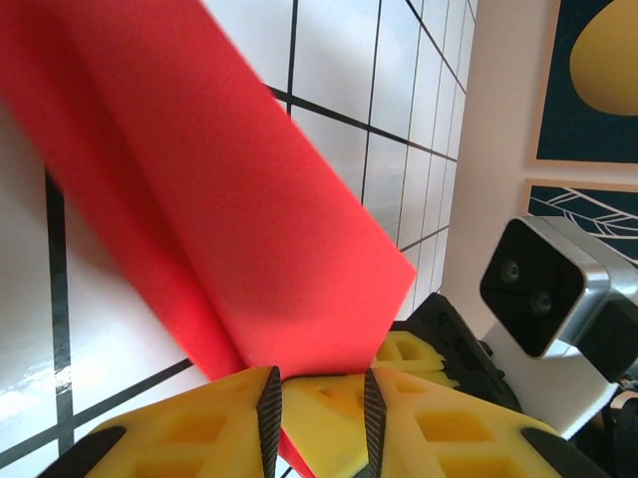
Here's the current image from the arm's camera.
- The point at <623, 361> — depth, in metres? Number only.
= 0.12
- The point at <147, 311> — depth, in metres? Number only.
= 0.12
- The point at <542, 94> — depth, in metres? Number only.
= 0.62
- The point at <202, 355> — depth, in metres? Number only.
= 0.13
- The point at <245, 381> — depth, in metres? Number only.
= 0.08
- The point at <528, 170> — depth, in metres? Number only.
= 0.64
